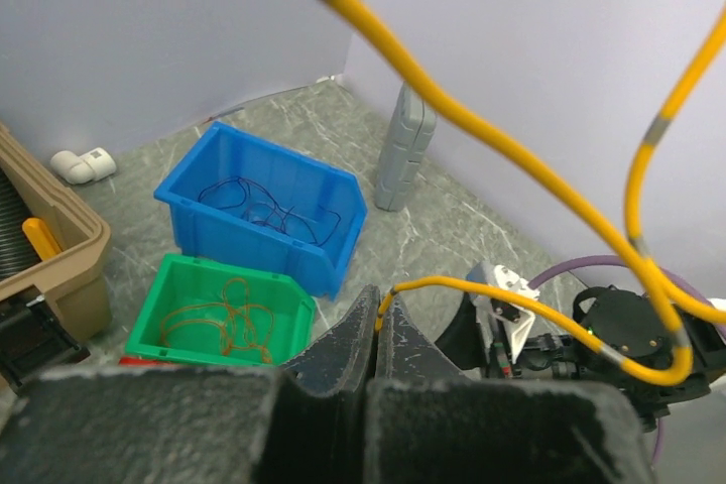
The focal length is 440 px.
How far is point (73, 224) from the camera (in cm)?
38.6
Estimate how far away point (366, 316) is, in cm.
11.1
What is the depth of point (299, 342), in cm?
51.8
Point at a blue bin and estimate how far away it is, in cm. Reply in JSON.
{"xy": [268, 207], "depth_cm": 65.6}
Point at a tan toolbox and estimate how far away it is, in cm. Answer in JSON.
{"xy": [66, 277], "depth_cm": 34.4}
